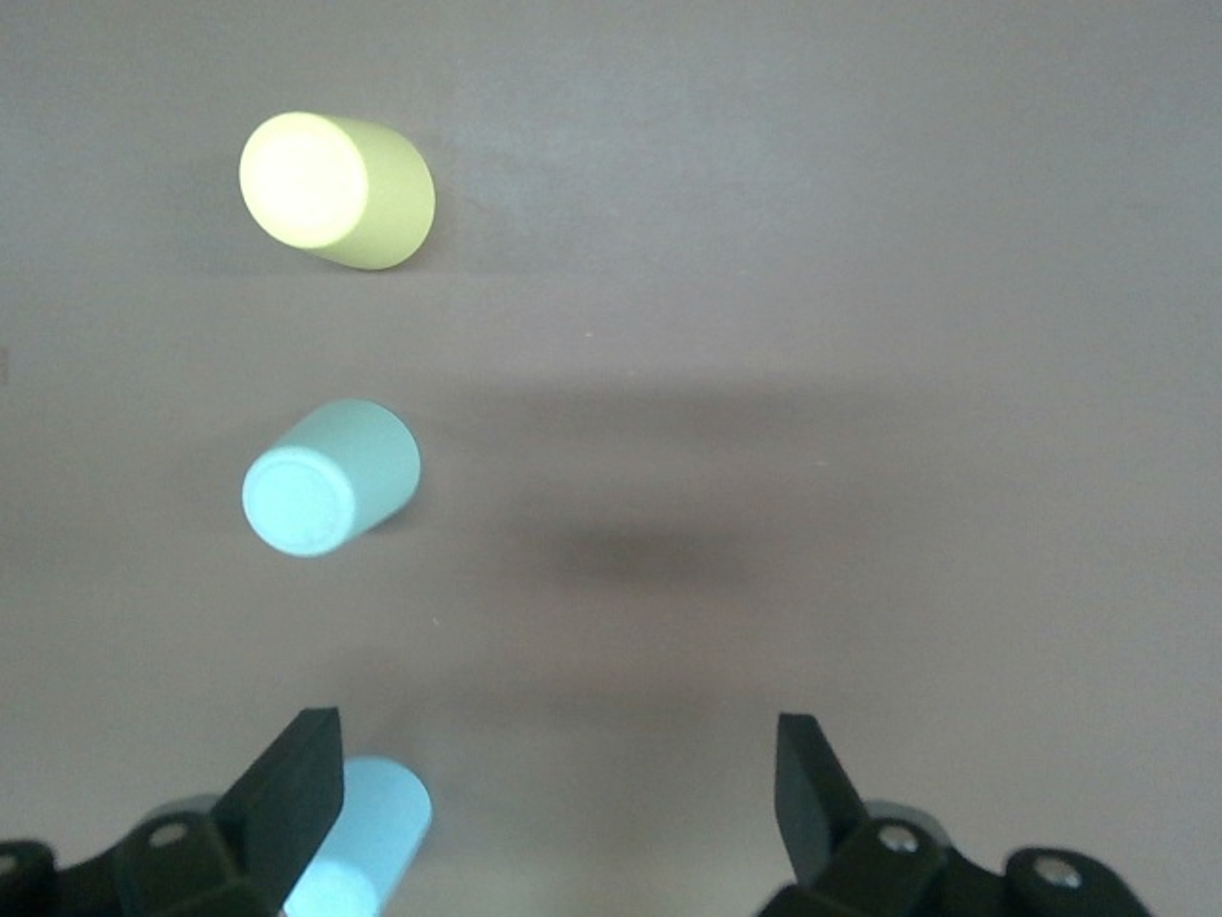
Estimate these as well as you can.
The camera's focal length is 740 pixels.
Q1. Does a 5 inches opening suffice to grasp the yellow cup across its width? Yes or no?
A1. yes

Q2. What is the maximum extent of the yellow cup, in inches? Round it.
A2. approximately 4 inches

